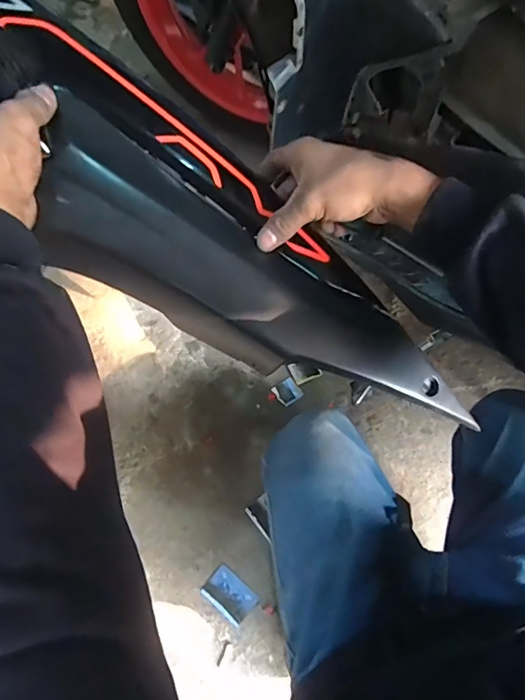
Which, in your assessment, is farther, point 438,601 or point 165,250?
point 438,601

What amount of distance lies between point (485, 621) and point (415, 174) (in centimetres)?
40.8

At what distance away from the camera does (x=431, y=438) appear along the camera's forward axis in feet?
2.72

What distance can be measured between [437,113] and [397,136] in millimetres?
75

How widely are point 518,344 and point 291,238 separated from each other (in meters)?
0.21

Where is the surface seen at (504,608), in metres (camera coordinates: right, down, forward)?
(0.249, 0.267, 0.428)

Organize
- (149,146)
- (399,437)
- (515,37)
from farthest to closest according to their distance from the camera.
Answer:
(399,437) > (515,37) > (149,146)

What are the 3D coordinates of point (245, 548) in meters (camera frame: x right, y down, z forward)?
(-0.031, 0.357, 0.777)

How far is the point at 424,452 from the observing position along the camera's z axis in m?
0.83

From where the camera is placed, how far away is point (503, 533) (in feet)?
1.69

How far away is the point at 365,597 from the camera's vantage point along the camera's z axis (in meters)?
0.47

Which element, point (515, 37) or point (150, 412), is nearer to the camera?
point (515, 37)

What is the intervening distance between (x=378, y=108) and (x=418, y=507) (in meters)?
0.64

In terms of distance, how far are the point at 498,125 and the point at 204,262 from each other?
40.4 cm

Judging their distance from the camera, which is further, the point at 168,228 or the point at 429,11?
the point at 429,11

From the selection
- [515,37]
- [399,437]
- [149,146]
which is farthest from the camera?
[399,437]

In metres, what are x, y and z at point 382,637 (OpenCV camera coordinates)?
(0.117, 0.281, 0.408)

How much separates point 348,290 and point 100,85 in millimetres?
275

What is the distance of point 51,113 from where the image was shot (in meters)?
0.36

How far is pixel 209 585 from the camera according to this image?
74.4cm

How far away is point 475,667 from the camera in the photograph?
0.33m

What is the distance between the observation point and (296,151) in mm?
383

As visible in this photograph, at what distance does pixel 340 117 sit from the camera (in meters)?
0.69
